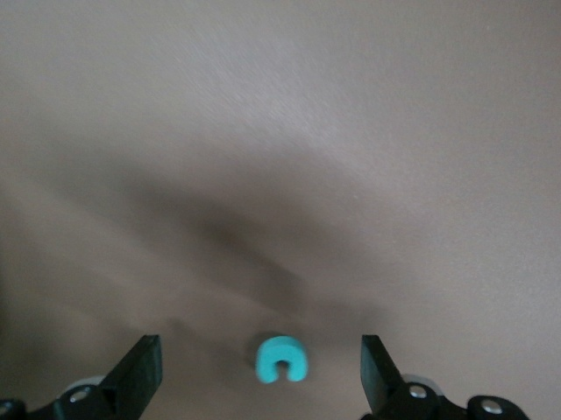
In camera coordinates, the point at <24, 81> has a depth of 14.6 cm.
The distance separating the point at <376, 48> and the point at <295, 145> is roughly 5.6 cm.
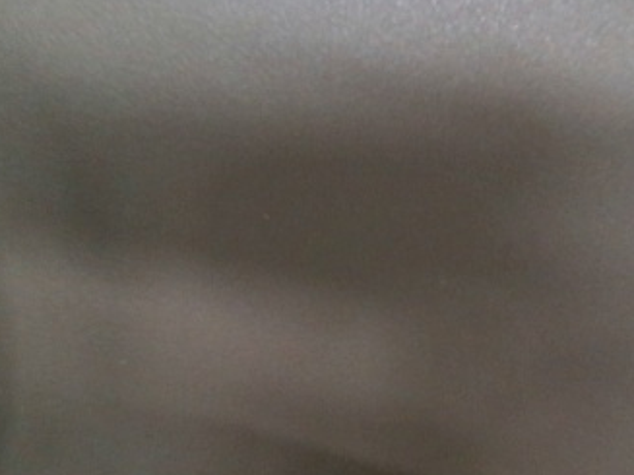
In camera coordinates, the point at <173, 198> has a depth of 13.0 cm.
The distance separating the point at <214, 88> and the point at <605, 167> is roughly 6.5 cm.
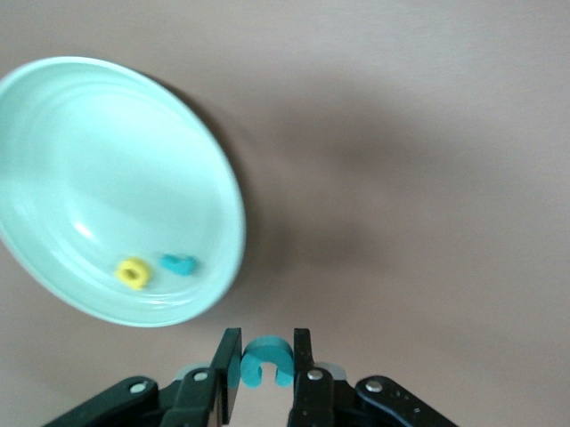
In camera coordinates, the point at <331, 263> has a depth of 25.2 cm.
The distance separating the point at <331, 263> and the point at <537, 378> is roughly 18.0 cm.
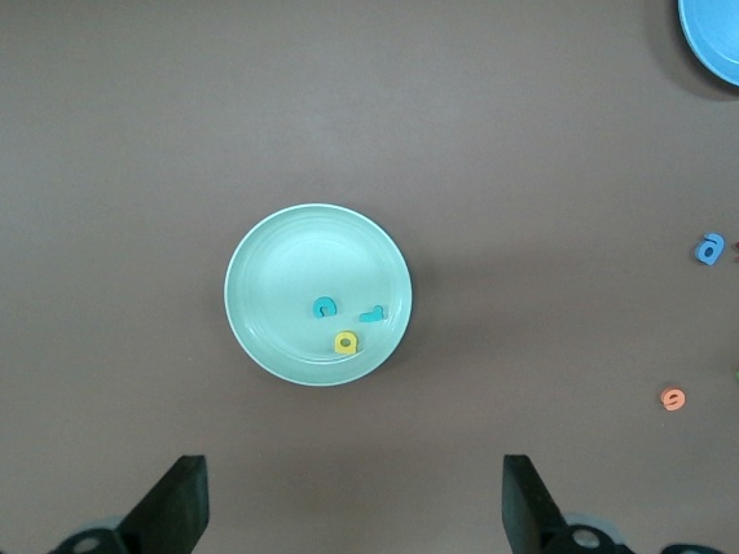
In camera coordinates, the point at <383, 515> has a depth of 60.9 cm.
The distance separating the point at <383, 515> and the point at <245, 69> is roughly 53.3 cm.
